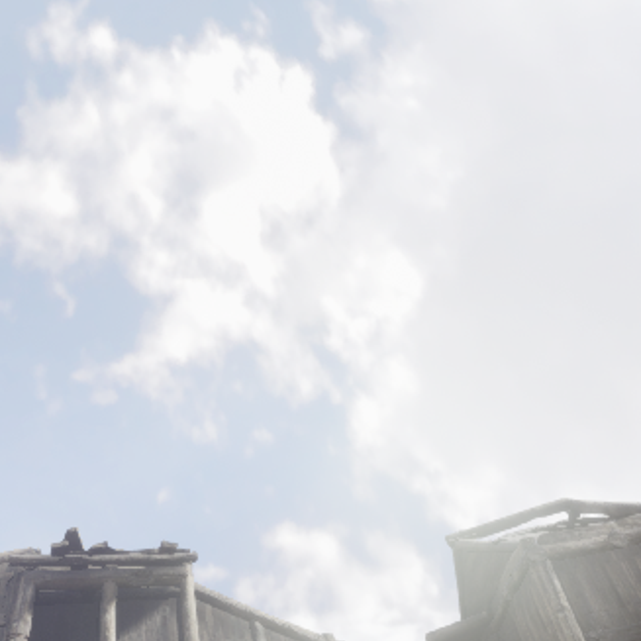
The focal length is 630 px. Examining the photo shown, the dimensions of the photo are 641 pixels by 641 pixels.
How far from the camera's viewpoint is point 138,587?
19.1 metres

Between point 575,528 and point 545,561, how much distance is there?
1.74 metres

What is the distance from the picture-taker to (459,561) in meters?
22.2

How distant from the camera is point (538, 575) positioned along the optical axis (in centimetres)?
1640

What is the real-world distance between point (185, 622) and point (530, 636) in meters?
9.95

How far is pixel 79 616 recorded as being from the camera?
19.8m

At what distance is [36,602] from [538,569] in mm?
15175

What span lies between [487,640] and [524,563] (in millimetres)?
4409

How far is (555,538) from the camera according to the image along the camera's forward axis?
17406 millimetres

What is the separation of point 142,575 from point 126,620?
2225 millimetres

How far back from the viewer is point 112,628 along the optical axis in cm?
1772

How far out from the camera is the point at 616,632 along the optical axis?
1527 cm

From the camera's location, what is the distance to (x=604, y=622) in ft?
50.9

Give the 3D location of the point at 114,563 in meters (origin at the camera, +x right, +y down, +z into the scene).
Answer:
(-6.17, 7.41, 19.10)

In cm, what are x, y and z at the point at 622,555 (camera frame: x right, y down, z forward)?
(850, 665, 1701)

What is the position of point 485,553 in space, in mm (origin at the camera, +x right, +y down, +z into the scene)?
(5471, 7754, 20213)

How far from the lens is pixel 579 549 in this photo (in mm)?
17014
